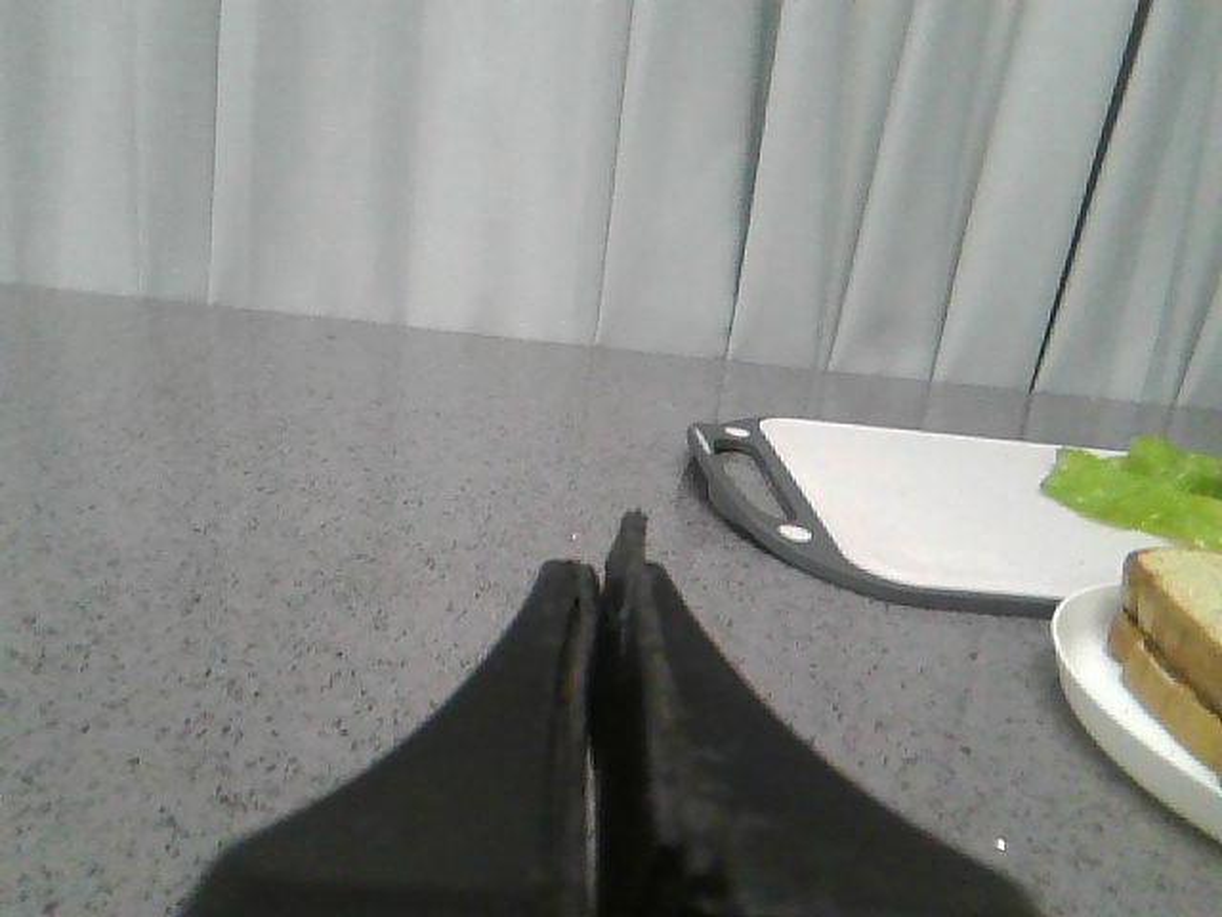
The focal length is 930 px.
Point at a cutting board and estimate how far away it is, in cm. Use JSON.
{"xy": [913, 516], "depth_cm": 48.2}
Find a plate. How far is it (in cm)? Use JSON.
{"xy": [1110, 711], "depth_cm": 29.7}
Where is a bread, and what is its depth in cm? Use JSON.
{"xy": [1173, 583], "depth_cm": 35.0}
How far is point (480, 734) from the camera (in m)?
0.078
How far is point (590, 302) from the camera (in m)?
0.790
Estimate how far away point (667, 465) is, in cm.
53.2
